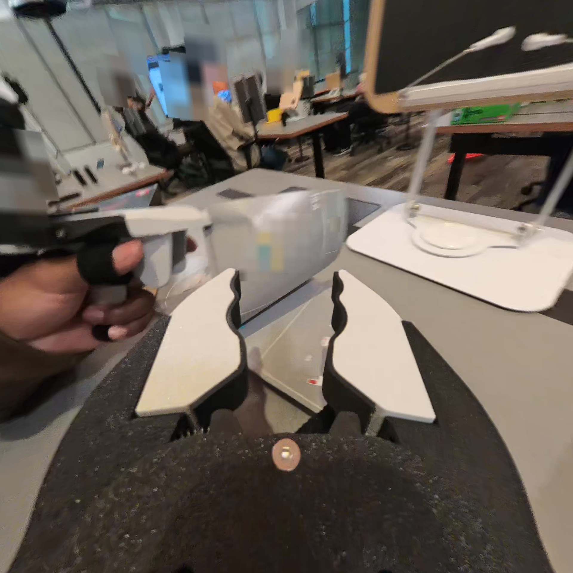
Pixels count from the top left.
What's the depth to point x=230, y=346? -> 7.9 cm.
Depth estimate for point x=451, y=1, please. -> 24.3 cm.
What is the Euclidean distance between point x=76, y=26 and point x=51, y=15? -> 332.2 cm.
